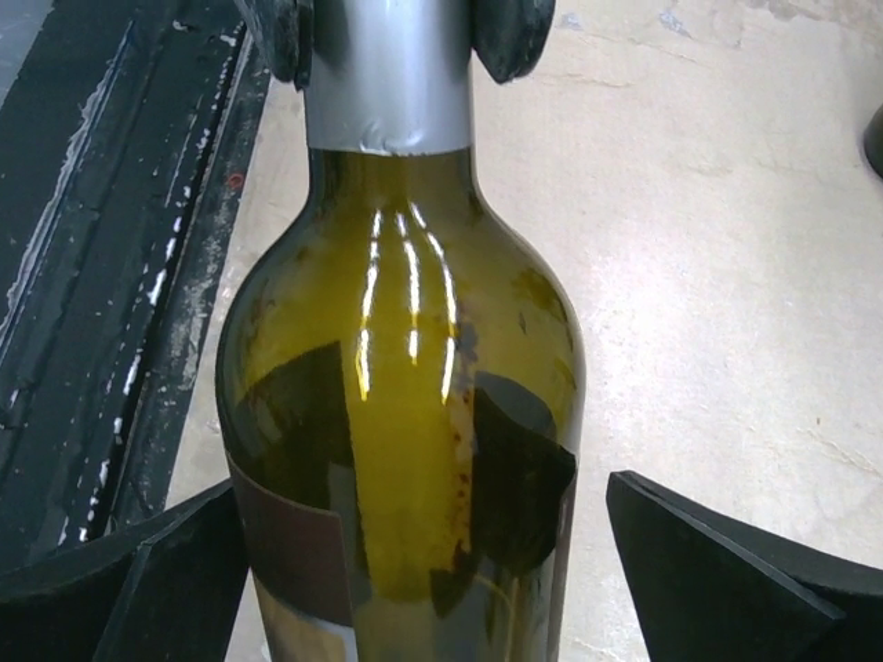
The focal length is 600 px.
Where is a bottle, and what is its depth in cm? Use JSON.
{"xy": [402, 350], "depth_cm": 9.0}
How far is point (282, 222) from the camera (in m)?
0.315
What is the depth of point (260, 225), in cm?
31.4
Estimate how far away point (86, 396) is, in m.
0.268
